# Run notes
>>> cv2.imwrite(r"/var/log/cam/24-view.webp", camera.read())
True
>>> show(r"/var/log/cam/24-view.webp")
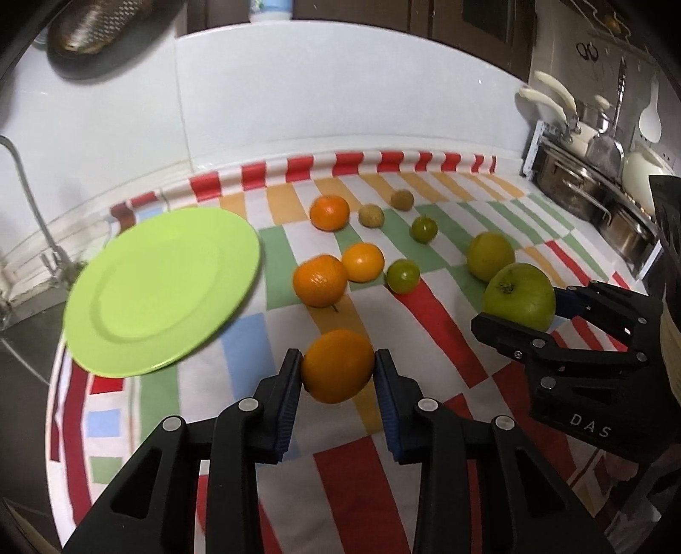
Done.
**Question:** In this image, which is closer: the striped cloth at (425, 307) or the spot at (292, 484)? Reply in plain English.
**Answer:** The spot at (292, 484) is the nearer one.

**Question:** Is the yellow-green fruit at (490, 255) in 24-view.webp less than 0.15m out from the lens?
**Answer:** No.

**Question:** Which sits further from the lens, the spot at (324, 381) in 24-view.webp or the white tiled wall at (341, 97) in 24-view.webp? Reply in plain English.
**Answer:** The more distant is the white tiled wall at (341, 97) in 24-view.webp.

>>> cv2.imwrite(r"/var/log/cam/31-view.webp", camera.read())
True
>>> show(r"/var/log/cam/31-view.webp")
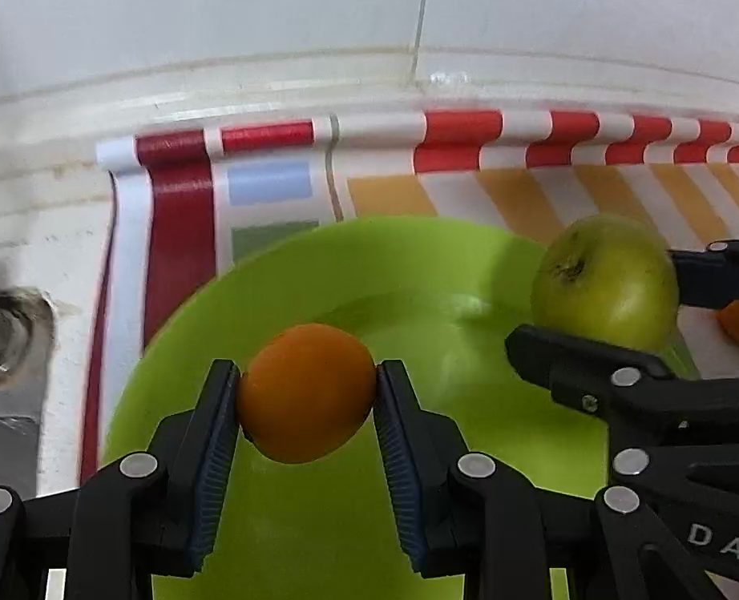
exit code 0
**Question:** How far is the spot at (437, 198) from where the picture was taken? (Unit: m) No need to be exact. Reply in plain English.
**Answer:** Looks like 0.24m.

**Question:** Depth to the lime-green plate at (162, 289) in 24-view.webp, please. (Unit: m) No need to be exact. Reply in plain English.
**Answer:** Approximately 0.20m.

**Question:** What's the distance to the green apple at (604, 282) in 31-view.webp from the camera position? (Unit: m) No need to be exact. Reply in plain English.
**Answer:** It's about 0.13m away.

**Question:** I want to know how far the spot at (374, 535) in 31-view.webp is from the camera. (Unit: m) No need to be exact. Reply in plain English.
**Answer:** Its depth is about 0.14m.

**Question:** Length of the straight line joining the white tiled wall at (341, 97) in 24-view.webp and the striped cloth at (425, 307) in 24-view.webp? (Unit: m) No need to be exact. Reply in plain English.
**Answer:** Just about 0.31m.

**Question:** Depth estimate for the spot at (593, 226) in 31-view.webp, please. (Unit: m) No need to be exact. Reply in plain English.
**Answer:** Depth: 0.14m.

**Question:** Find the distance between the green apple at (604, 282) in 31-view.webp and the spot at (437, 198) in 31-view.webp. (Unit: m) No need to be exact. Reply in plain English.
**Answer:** I'd say 0.13m.

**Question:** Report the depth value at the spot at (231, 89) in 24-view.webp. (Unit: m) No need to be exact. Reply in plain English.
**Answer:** Roughly 0.24m from the viewpoint.

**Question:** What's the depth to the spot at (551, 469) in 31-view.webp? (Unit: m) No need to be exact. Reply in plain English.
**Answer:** Estimated at 0.16m.

